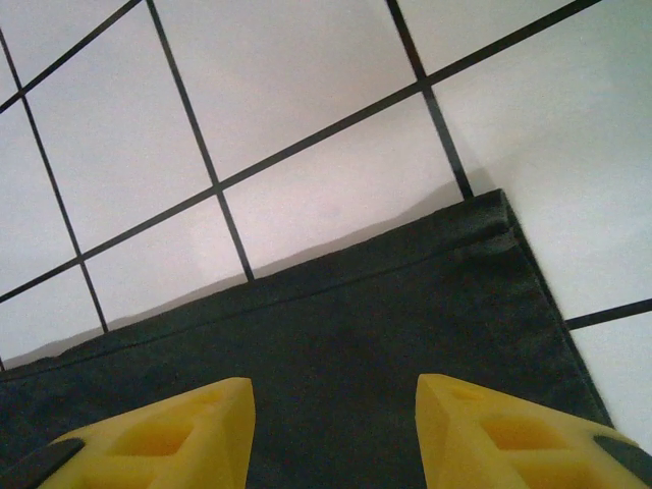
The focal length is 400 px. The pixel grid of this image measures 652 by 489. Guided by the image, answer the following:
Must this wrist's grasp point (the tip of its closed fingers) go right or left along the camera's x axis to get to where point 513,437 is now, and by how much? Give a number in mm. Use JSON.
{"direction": "right", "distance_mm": 31}

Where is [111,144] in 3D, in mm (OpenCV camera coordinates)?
(-110, -54, 206)

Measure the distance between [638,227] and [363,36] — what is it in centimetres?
11.9

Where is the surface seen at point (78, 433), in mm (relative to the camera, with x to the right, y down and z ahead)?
(-41, 31, 66)

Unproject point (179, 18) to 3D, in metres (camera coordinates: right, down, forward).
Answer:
(-0.067, -0.106, 0.184)

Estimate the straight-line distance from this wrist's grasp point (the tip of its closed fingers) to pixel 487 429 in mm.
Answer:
36

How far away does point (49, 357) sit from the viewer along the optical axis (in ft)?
0.78

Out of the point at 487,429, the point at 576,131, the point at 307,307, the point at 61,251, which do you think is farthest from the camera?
the point at 61,251

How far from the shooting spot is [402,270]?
0.16 m

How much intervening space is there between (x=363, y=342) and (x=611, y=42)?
135mm

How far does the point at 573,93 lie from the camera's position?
133mm

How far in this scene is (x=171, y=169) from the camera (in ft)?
0.64

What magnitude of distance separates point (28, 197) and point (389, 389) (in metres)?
0.23

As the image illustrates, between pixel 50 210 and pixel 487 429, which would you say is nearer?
pixel 487 429

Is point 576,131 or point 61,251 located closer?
point 576,131

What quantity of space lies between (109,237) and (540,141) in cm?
20.5

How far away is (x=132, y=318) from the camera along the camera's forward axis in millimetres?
212

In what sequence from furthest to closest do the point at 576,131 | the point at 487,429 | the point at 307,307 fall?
the point at 307,307
the point at 576,131
the point at 487,429

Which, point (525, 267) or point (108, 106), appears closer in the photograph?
point (525, 267)

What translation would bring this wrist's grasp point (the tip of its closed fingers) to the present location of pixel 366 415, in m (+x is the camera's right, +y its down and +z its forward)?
(0.015, 0.035, 0.075)

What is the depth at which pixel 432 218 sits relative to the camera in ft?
0.49

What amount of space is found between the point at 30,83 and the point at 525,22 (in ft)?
0.82

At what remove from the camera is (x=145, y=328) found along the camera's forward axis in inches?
8.13

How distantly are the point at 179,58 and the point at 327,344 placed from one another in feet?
0.48

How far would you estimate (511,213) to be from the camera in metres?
0.14

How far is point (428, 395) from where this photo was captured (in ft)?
0.27

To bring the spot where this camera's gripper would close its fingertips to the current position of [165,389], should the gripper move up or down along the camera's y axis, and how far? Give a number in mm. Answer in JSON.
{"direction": "down", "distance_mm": 37}
